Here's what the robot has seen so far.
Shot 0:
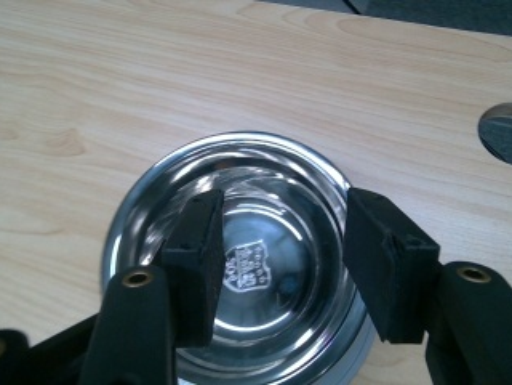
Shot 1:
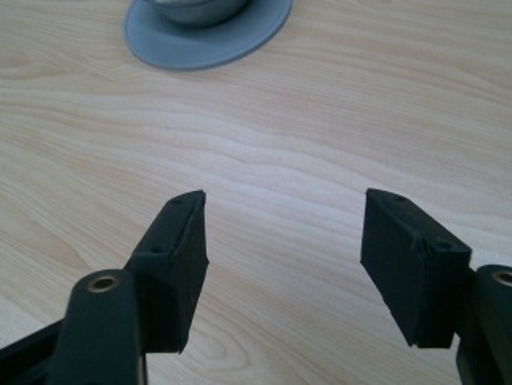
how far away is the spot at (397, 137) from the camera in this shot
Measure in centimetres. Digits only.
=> 23.0
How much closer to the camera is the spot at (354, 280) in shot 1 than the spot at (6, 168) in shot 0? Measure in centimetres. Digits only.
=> 8.4
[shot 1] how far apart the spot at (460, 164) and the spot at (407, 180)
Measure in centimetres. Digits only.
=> 3.4
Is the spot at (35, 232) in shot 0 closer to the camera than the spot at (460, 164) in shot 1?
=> no
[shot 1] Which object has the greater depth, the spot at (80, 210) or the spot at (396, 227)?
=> spot at (80, 210)
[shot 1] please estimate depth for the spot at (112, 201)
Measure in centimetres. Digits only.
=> 24.0
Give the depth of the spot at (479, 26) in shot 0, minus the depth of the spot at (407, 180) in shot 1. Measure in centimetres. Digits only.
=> 86.6
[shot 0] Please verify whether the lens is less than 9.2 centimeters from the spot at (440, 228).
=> no
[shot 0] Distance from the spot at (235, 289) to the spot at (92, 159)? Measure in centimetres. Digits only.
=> 15.7
